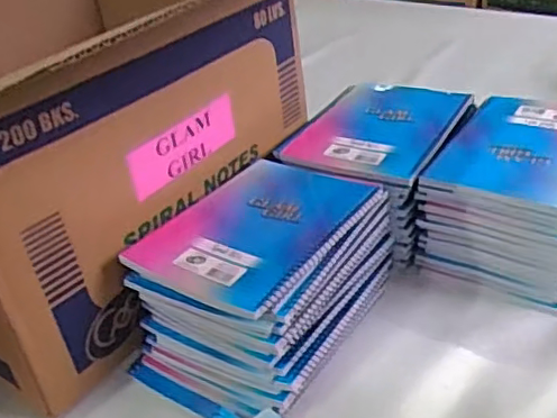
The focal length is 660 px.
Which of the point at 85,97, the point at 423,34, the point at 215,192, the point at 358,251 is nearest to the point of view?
the point at 85,97

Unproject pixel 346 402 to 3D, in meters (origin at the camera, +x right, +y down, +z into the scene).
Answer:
(0.059, 0.167, 0.568)

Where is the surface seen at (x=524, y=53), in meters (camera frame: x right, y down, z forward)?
(0.418, -0.264, 1.098)

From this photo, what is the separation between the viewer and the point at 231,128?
684 mm

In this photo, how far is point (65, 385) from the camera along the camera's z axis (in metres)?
0.592

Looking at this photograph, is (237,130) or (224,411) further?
(237,130)

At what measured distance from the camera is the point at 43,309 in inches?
21.65

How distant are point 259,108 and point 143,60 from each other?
174 millimetres

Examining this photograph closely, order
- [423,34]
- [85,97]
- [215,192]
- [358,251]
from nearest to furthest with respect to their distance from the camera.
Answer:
[85,97] → [358,251] → [215,192] → [423,34]

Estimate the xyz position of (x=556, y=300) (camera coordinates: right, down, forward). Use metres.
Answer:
(0.266, 0.088, 0.620)

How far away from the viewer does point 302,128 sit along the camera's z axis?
771 mm

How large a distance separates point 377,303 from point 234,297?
18.7cm

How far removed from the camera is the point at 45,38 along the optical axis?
778mm

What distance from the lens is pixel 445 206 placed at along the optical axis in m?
0.639

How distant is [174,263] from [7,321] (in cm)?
13.7

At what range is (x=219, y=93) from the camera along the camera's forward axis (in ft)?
2.161

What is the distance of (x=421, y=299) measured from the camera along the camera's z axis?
2.157 feet

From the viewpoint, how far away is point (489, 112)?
72.7 cm

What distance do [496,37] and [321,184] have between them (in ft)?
2.265

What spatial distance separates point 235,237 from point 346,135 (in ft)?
0.680

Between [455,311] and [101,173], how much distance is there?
0.355 m

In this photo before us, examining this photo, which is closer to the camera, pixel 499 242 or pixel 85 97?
pixel 85 97

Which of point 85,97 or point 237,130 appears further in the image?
point 237,130
